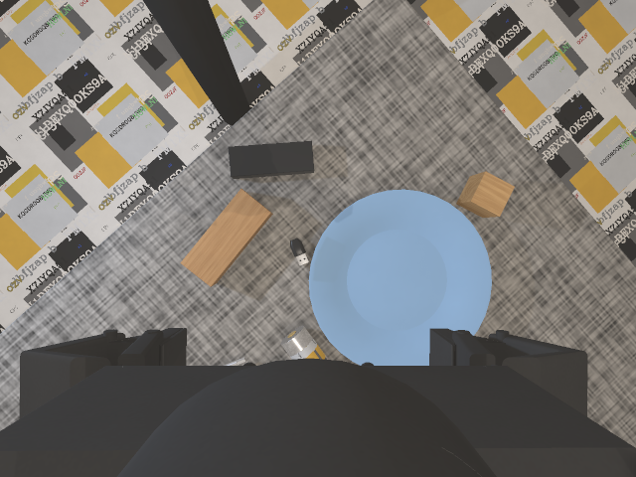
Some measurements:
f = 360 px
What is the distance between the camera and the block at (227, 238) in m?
Somewhere near 0.399 m.

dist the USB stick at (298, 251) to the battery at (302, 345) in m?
The distance is about 0.105 m.

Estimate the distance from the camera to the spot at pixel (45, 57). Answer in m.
About 1.052 m.

